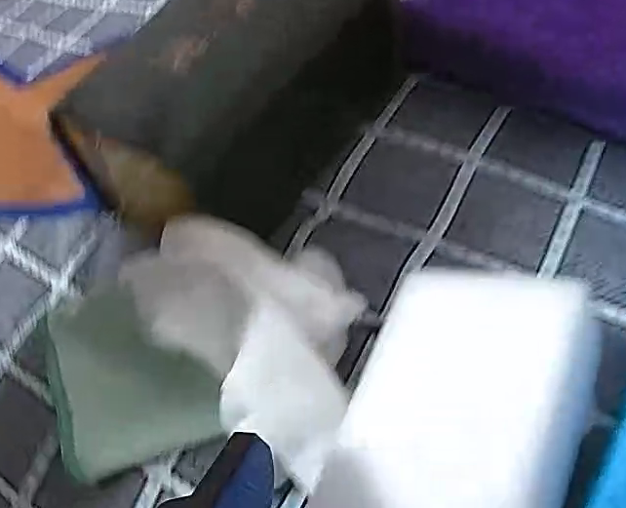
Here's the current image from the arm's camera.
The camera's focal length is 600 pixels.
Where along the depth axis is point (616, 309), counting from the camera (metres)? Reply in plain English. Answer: The depth of point (616, 309) is 0.183 m.
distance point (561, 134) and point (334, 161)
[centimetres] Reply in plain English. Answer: The Euclidean distance from point (561, 134) to point (334, 161) measures 9.3 cm.
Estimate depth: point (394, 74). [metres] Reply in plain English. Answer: Point (394, 74) is at a depth of 0.244 m.
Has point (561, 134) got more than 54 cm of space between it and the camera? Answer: no
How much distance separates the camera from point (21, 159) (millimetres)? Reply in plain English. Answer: Point (21, 159) sits 274 mm from the camera.
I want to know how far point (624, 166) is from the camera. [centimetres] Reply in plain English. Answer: The distance from the camera to point (624, 166) is 21.2 cm.
